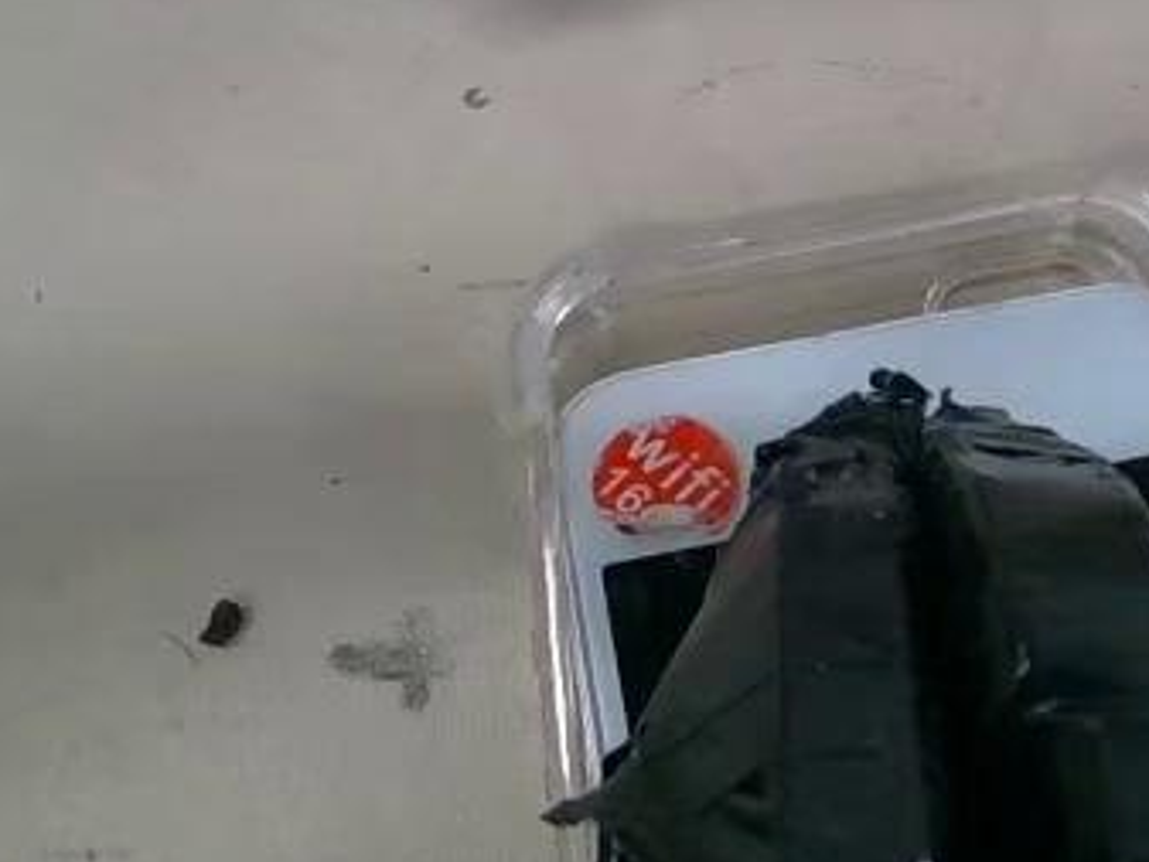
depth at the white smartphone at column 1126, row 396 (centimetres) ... 10.8
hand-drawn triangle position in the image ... not in this picture
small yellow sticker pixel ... no small yellow sticker in view
